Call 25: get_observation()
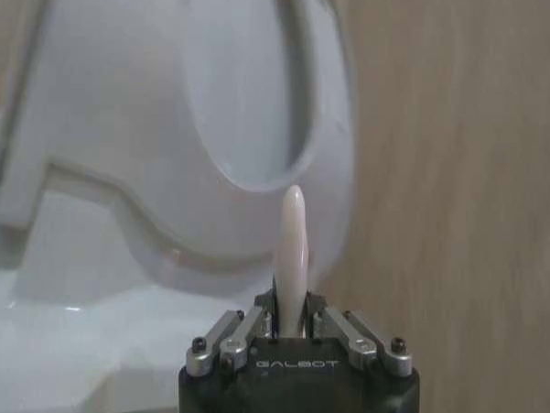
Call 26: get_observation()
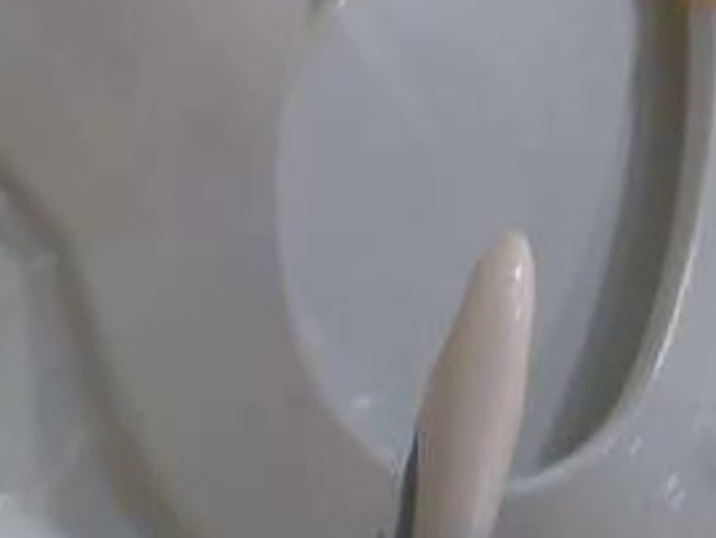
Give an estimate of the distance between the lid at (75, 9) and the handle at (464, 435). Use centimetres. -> 21.2 cm
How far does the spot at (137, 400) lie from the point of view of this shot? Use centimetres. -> 34.4 cm
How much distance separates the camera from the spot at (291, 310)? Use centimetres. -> 34.5 cm
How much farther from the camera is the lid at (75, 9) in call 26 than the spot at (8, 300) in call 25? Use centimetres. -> 8.8 cm
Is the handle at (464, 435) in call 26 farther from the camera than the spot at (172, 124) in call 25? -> No
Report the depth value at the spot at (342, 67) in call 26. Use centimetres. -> 41.9 cm
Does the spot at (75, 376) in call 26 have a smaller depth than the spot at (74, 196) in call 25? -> No
